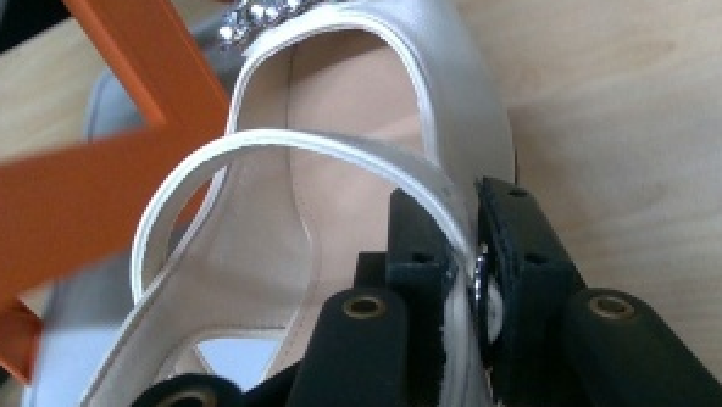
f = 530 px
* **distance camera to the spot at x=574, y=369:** 6.5cm
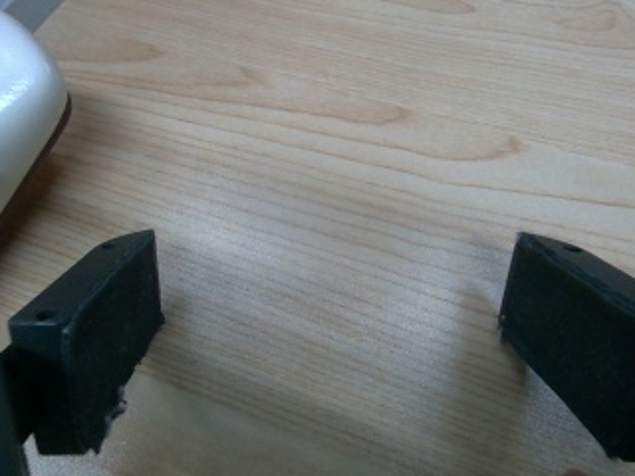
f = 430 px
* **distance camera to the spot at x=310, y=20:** 15.2cm
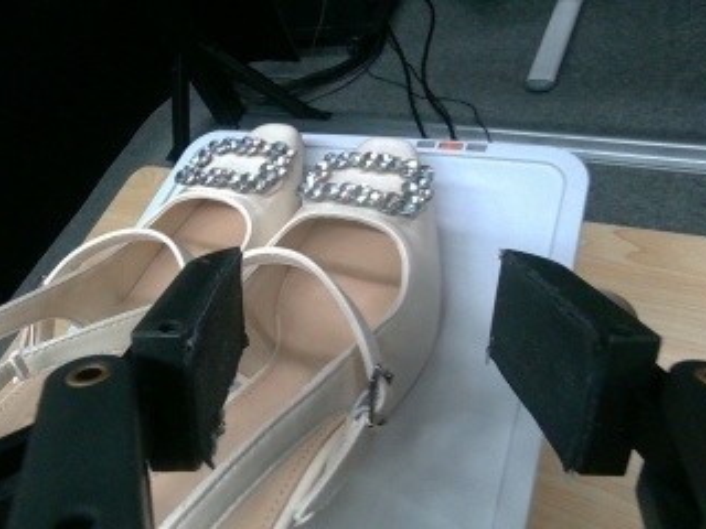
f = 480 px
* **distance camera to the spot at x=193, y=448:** 7.3cm
